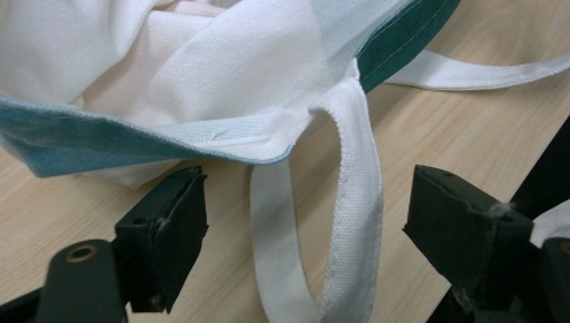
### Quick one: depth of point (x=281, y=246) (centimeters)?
14 centimetres

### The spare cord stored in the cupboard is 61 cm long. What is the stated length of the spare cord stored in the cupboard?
The spare cord is stated to be 61 cm long.

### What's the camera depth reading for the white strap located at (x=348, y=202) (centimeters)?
8 centimetres

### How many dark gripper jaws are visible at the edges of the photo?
Two.

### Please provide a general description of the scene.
A white fabric item with teal trim, resembling a bag, lies on a light wood-grain surface. A white strap hangs from its edge in a loop, and another white strap extends towards the upper right. Dark gripper jaws are visible on either side of the looped strap.

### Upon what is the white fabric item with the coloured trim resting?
A light wood-grain surface.

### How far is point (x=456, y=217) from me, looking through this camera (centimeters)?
7 centimetres

